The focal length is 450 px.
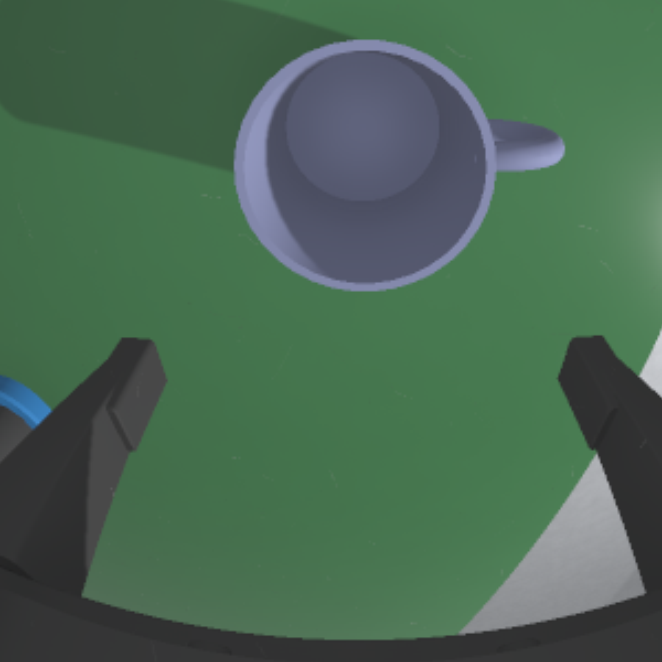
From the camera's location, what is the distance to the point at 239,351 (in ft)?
0.884

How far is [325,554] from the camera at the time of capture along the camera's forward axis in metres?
0.421

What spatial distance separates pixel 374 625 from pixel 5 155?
2.280ft

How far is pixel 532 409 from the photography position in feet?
0.949

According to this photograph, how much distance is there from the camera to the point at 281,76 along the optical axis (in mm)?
105

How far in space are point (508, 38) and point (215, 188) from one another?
160 millimetres

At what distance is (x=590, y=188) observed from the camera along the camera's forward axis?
0.647ft

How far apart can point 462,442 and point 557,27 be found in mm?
271

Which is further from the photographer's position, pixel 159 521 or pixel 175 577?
pixel 175 577

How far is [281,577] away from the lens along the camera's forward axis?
18.22 inches

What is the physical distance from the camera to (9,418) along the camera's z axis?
29.7 cm

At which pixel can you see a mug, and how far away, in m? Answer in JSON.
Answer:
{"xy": [374, 164], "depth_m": 0.195}

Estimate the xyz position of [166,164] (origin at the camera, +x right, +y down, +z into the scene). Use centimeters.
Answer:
(-8.4, -8.1, 20.4)

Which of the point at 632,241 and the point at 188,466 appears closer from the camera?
the point at 632,241

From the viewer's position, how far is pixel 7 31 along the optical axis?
16.0 cm

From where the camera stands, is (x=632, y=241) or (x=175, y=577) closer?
(x=632, y=241)

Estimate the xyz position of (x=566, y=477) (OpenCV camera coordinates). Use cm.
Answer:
(20.0, 13.5, 34.0)

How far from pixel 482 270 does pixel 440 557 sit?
335mm
